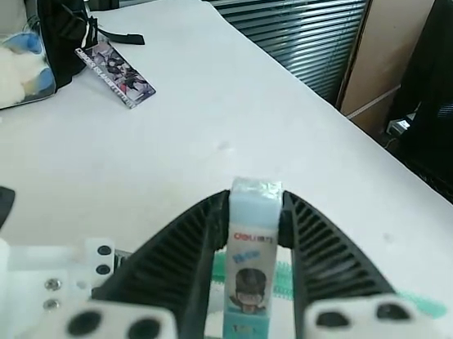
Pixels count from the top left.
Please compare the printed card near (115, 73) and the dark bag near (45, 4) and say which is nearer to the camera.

Going with the dark bag.

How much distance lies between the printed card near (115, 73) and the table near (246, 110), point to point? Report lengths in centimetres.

About 18.9 centimetres apart.

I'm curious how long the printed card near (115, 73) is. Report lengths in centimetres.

About 10.1 centimetres.

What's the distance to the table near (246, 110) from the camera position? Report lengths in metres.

Around 0.553 metres.

